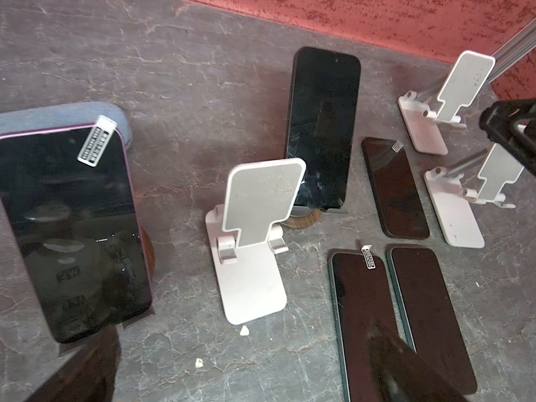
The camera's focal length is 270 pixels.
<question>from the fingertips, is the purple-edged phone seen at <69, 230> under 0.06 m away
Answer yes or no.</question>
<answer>No.</answer>
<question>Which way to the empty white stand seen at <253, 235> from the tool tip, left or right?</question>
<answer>Right.</answer>
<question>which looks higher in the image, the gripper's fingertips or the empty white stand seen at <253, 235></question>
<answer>The empty white stand seen at <253, 235>.</answer>
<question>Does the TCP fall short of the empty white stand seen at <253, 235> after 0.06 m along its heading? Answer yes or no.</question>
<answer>Yes.</answer>
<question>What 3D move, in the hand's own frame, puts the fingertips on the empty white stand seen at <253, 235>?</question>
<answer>Right: 0.011 m; down: 0.069 m; forward: 0.146 m.</answer>
